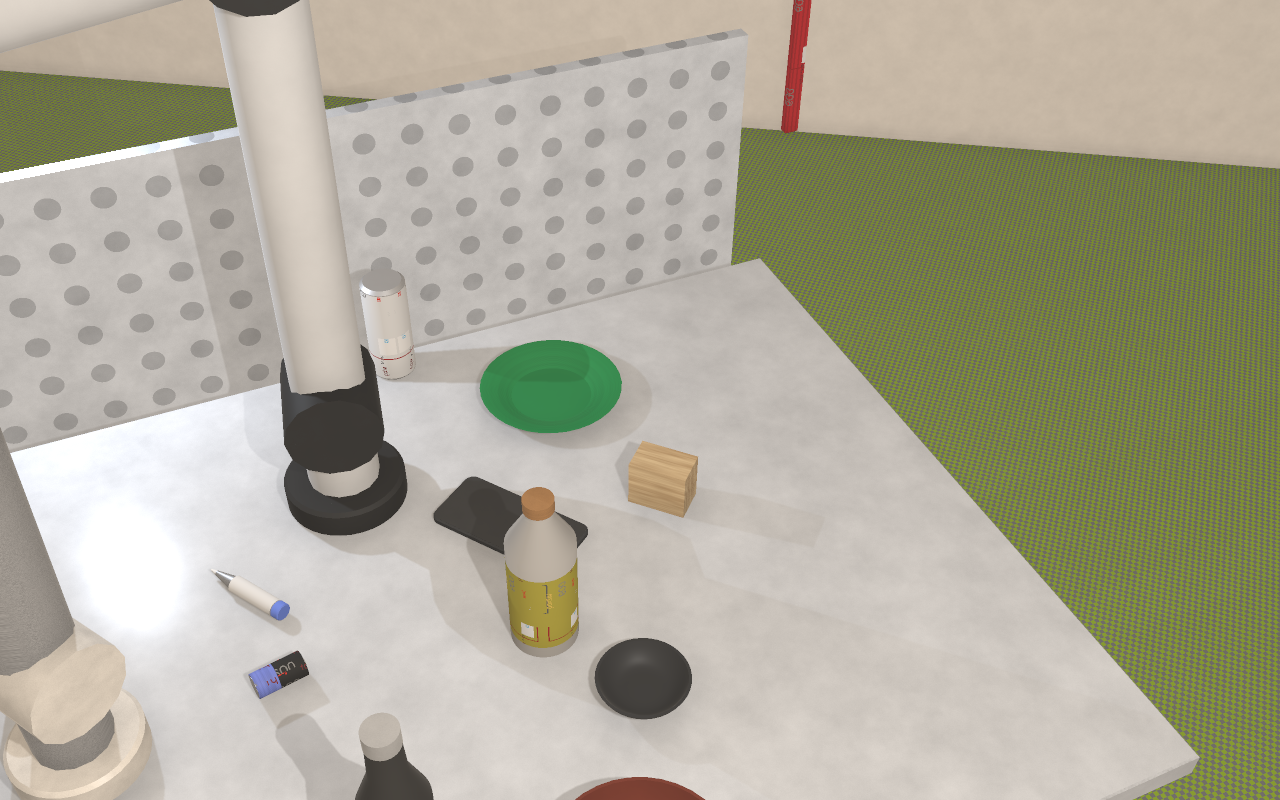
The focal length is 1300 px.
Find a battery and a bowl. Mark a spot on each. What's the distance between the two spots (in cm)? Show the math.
Battery: pixel (278, 674), depth ≈ 123.1 cm
Bowl: pixel (643, 678), depth ≈ 125.8 cm
Gap across the image ≈ 34.5 cm
Depth gap = 125.8 - 123.1 = 2.7 cm
Distance = √(gap across the image² + depth gap²) = √(34.5² + 2.7²) = 34.6 cm
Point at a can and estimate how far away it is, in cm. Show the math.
Position in the image: (388, 323)
Edges: (380, 269), (395, 378)
Size in the image = √((395 - 380)² + (378 - 269)²) = 110 px
Actual size ≈ 13.8 cm
Distance = focal length × actual size / size in the image = 1300 × 13.8 / 110 = 163.1 cm
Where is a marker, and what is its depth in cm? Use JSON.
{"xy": [254, 595], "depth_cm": 130.9}
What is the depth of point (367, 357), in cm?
137.0
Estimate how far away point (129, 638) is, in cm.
128.9
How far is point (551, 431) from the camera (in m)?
1.494
